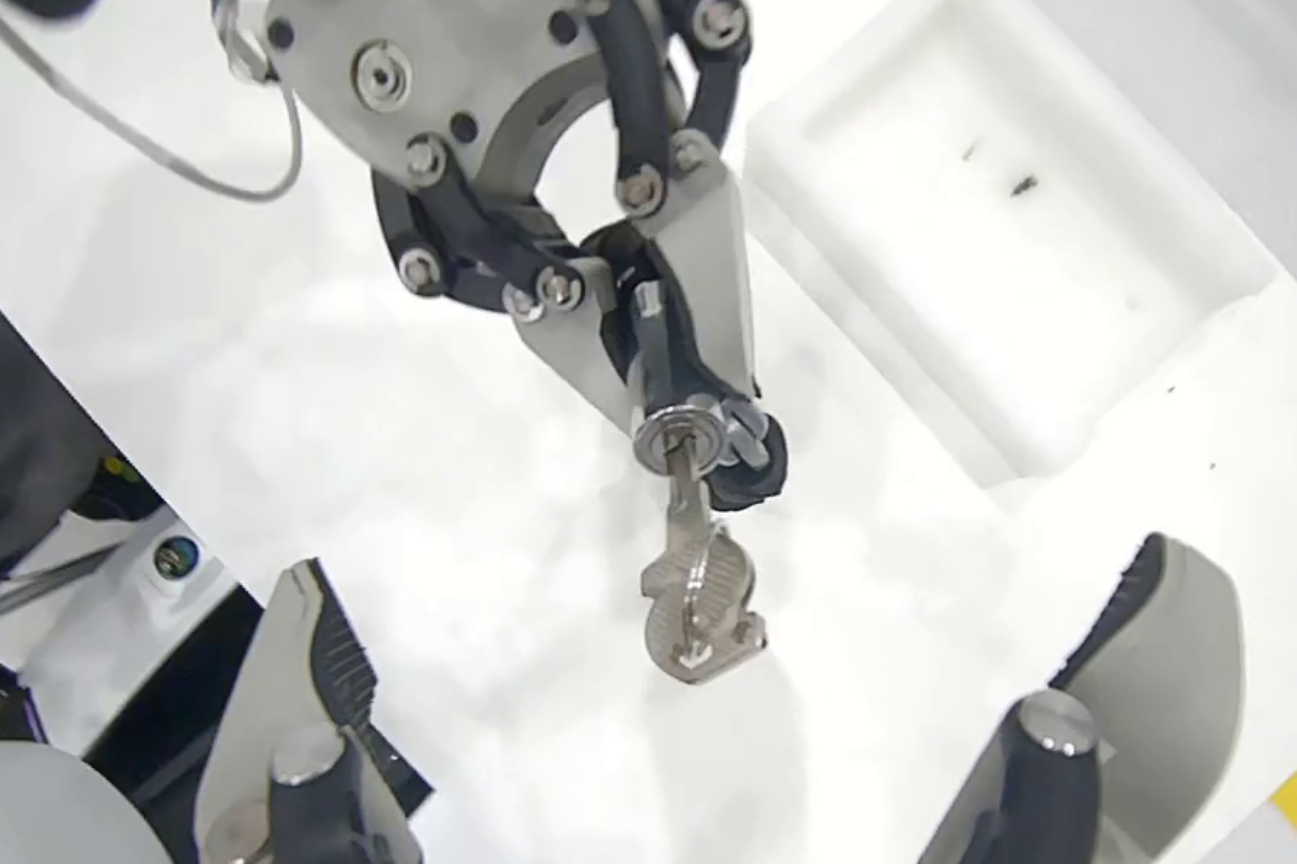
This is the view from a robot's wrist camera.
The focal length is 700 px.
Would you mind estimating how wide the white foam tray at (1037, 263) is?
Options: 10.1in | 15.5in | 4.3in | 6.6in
10.1in
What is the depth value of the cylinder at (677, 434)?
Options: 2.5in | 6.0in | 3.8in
6.0in
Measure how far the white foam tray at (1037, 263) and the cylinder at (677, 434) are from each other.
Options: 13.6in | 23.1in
13.6in
